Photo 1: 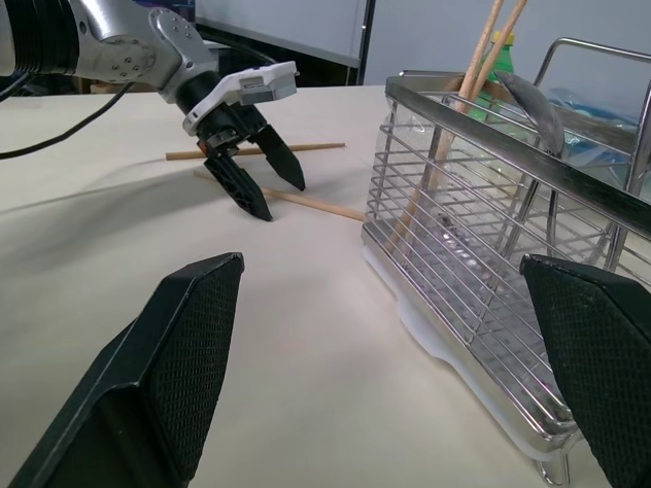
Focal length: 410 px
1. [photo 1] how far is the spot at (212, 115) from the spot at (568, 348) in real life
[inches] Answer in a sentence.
From the spot at (568, 348) to the spot at (212, 115) it is 12.9 inches.
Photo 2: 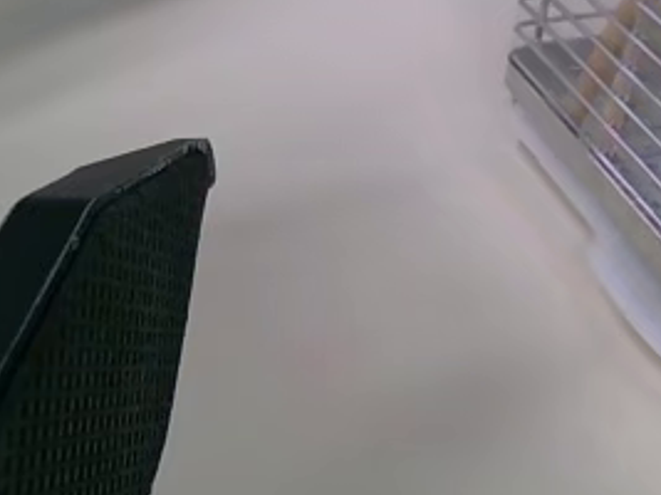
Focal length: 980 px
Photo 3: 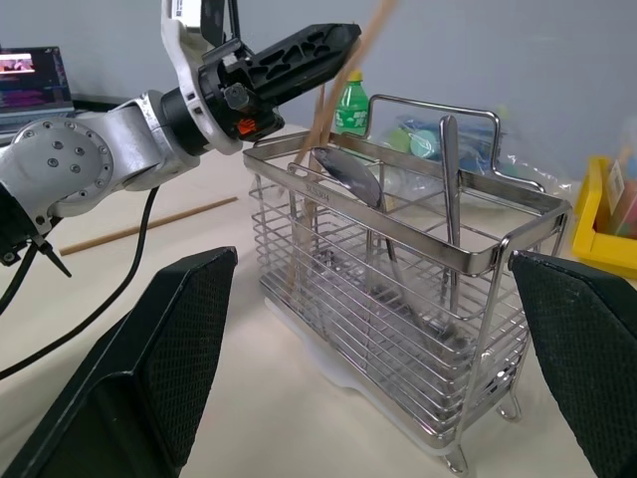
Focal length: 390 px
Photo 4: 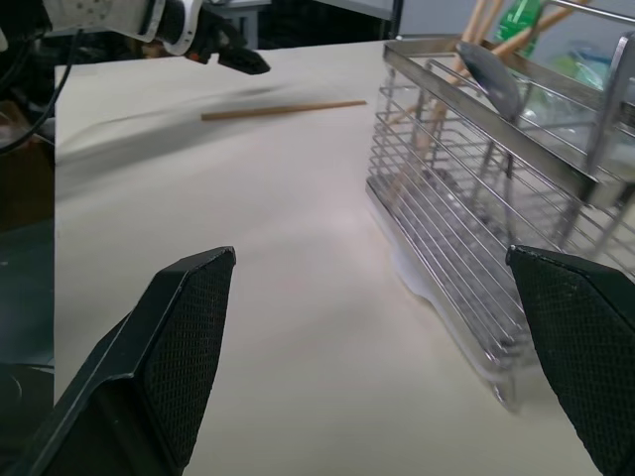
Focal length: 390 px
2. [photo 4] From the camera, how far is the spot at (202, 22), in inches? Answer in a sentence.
The spot at (202, 22) appears at a camera distance of 17.6 inches.
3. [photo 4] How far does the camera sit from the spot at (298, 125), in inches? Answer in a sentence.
Seen from the camera, the spot at (298, 125) lies at a depth of 19.2 inches.
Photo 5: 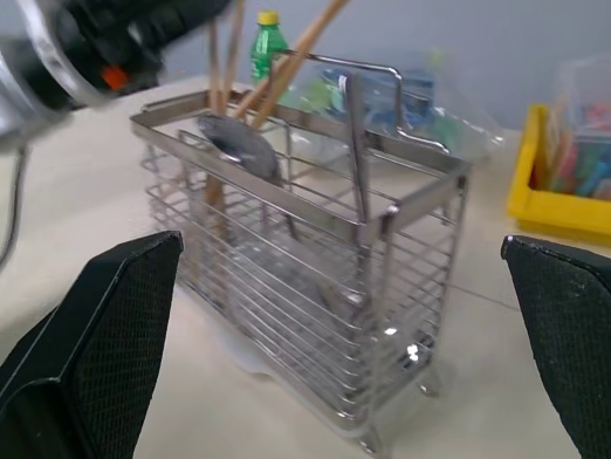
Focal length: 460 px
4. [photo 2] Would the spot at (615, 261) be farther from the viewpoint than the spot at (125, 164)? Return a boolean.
True
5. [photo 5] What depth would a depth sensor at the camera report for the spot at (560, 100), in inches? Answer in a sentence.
The depth of the spot at (560, 100) is 17.6 inches.
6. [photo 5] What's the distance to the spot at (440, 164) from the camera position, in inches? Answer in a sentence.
The range from the camera to the spot at (440, 164) is 8.9 inches.
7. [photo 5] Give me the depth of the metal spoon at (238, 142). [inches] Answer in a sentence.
The distance between the lens and the metal spoon at (238, 142) is 8.8 inches.
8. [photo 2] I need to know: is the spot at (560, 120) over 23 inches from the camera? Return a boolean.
False
